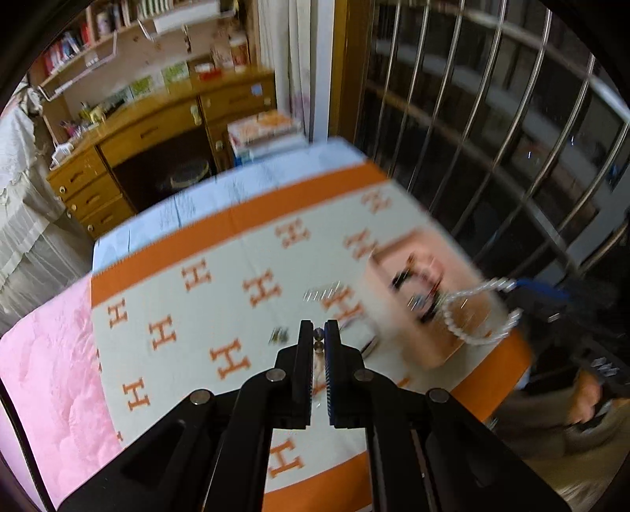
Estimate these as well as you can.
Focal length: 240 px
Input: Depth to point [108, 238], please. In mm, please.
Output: ~401 mm
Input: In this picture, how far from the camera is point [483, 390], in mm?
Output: ~266 mm
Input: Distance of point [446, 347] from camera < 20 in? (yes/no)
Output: yes
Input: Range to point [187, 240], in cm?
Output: ~39.4 cm
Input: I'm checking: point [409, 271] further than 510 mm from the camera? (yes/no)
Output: no
